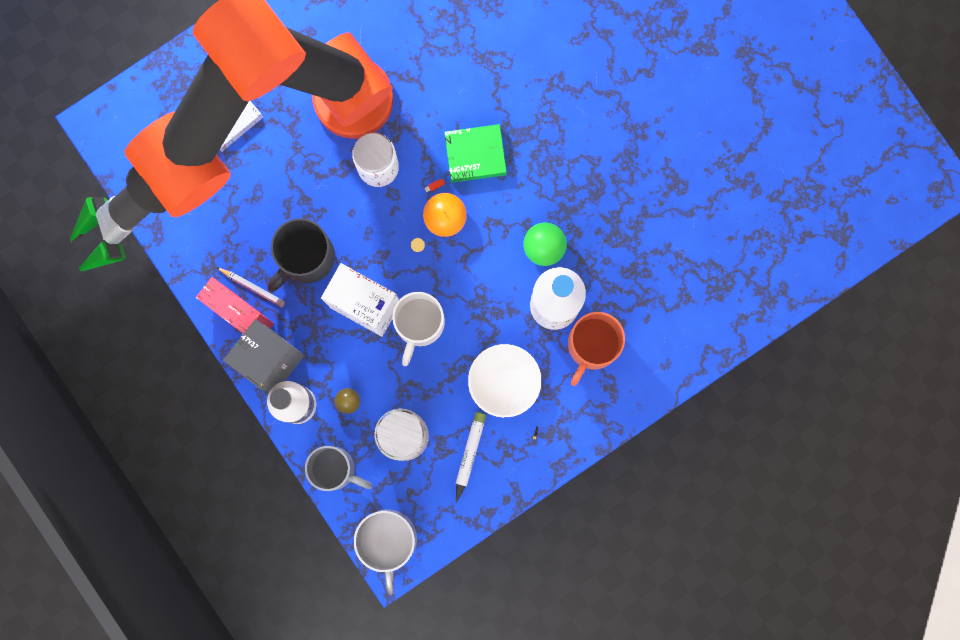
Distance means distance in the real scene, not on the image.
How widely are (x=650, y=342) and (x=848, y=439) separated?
76.9cm

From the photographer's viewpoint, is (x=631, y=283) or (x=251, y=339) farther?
(x=631, y=283)

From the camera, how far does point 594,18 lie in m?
2.823

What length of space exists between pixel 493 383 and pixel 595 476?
67.1 centimetres

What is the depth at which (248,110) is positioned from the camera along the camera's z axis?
2.783 metres

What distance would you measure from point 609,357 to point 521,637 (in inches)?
31.57

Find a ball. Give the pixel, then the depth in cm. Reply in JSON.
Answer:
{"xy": [545, 244], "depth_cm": 272.6}

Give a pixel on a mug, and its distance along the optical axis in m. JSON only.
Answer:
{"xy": [417, 321], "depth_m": 2.779}

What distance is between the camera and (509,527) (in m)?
3.374

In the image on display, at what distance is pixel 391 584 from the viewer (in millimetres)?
2667

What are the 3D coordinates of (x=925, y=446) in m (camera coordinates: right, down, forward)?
(0.842, 0.239, 3.385)

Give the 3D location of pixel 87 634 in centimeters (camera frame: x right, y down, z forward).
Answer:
(-73.6, 59.0, 335.9)

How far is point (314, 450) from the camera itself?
267.2 centimetres

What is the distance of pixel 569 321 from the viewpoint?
268.9 centimetres

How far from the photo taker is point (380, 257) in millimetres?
2792

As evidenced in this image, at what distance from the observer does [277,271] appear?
2695mm

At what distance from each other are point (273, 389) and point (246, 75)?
62.8 cm

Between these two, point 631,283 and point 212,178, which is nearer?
point 212,178

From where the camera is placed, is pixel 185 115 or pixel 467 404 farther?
pixel 467 404
